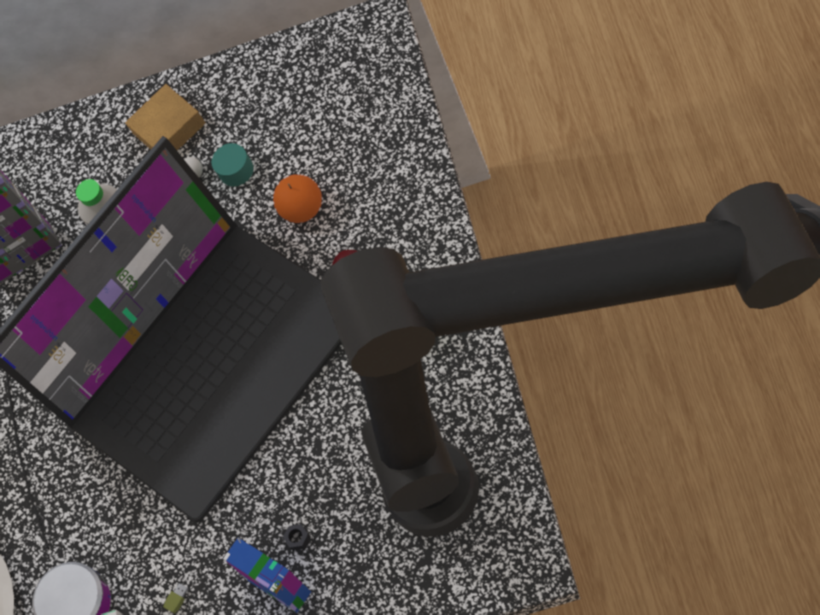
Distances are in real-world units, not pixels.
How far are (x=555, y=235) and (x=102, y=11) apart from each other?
85.7 centimetres

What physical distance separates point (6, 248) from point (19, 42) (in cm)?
29.7

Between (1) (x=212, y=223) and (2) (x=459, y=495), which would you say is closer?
(2) (x=459, y=495)

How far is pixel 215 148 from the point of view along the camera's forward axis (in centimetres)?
226.4

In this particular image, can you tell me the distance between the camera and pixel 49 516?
209.9cm

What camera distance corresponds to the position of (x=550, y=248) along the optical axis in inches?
63.62

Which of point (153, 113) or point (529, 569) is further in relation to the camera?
point (153, 113)

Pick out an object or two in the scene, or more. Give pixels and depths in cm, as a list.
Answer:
- cylinder (232, 165): 221.1 cm

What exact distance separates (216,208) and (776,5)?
3.868ft

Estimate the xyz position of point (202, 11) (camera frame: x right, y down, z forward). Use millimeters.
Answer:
(-276, -393, 2348)

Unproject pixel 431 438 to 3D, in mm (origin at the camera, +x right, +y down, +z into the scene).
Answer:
(23, 135, 1826)

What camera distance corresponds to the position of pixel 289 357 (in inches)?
82.62

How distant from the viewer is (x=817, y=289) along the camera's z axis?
2.671 m

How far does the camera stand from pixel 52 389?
6.805ft

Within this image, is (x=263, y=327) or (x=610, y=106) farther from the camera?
(x=610, y=106)

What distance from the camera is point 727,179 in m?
2.783

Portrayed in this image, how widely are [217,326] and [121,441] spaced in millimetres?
178

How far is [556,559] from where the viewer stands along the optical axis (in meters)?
1.931
